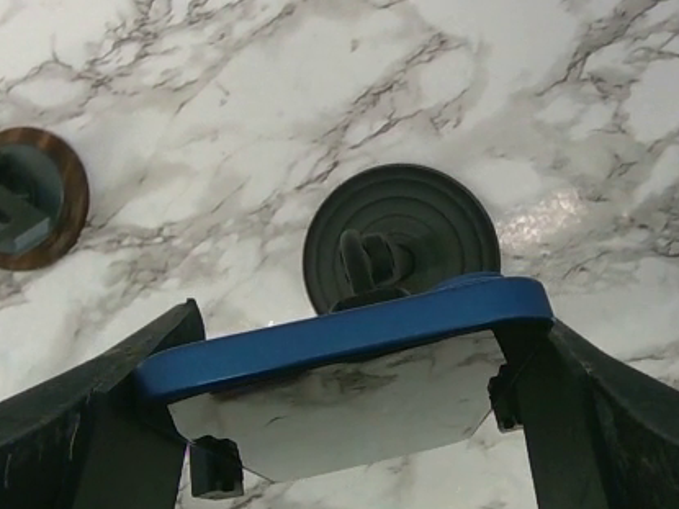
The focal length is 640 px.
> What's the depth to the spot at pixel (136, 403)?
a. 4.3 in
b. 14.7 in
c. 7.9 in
a
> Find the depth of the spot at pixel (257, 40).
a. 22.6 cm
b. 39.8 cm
b
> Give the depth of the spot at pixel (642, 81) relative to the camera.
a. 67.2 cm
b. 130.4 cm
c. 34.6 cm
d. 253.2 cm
c
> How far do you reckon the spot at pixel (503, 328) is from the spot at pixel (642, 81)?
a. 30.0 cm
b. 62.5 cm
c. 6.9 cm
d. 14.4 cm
a
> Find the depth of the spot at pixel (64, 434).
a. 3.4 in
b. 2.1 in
a
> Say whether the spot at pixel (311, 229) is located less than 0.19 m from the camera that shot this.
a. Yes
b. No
b
